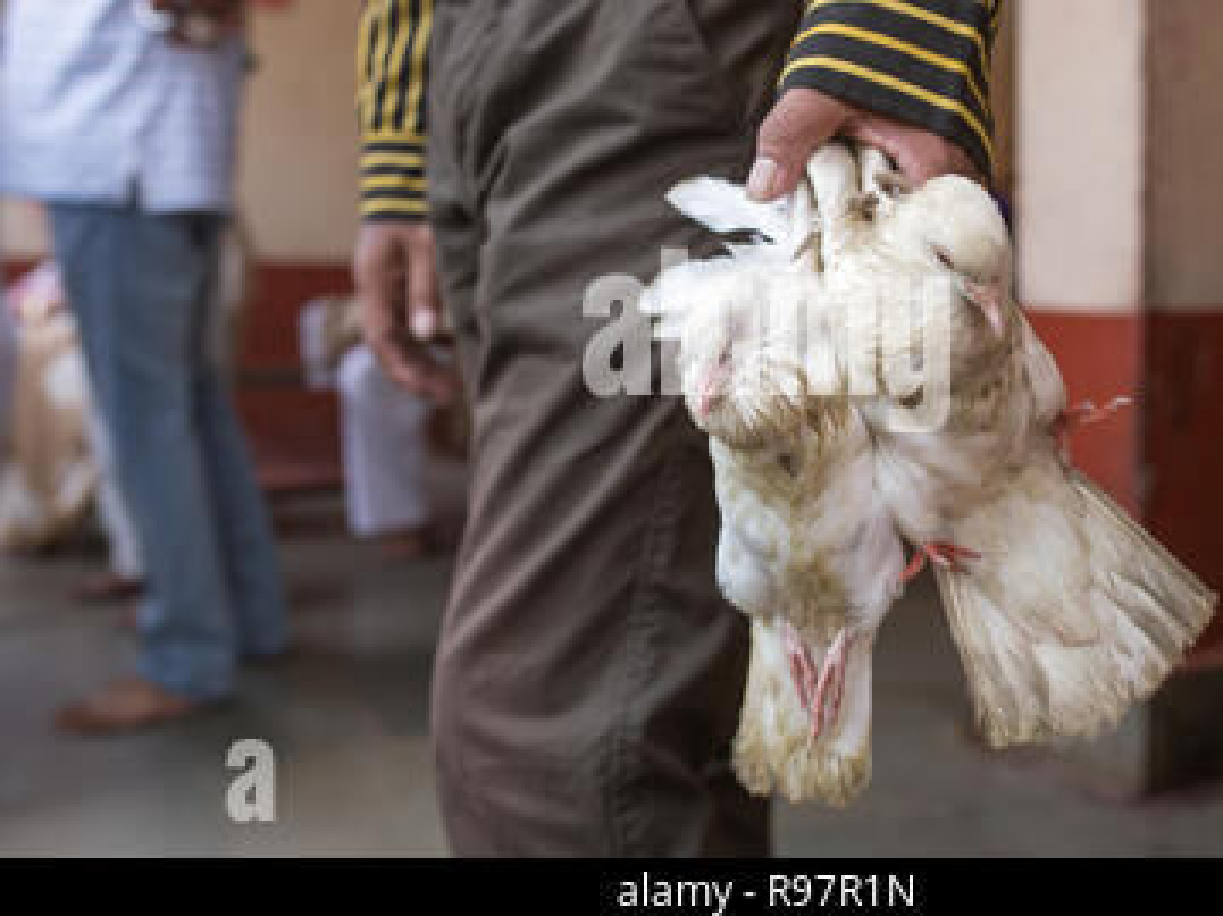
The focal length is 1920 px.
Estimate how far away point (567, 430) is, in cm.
123.9
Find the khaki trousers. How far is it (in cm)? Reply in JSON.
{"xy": [560, 458], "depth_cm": 123.8}
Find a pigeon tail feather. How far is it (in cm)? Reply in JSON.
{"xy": [1047, 621], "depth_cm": 98.3}
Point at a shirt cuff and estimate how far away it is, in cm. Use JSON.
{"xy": [901, 52], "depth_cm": 100.1}
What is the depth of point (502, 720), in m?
1.257
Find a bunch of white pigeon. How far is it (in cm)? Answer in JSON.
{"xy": [901, 458], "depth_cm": 96.2}
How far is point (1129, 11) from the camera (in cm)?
134.6
